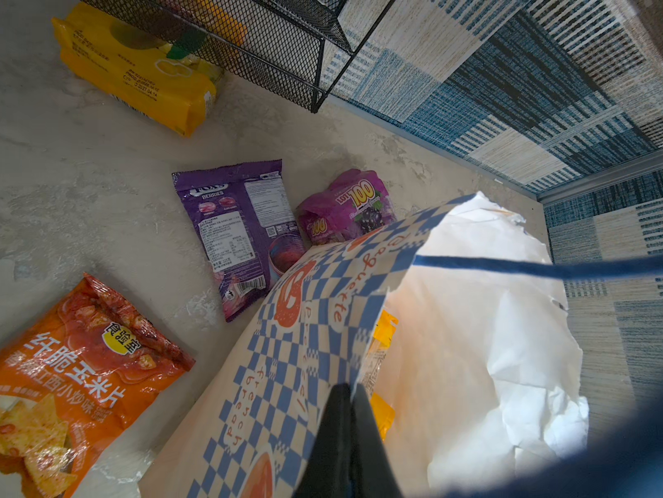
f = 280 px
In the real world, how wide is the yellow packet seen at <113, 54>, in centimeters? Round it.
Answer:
roughly 8 centimeters
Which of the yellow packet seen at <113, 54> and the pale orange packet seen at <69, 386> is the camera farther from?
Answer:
the yellow packet
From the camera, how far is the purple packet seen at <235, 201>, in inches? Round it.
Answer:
roughly 14 inches
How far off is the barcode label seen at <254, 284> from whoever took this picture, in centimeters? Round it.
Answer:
roughly 34 centimeters
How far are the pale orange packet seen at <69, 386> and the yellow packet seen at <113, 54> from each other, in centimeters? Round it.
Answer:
roughly 30 centimeters
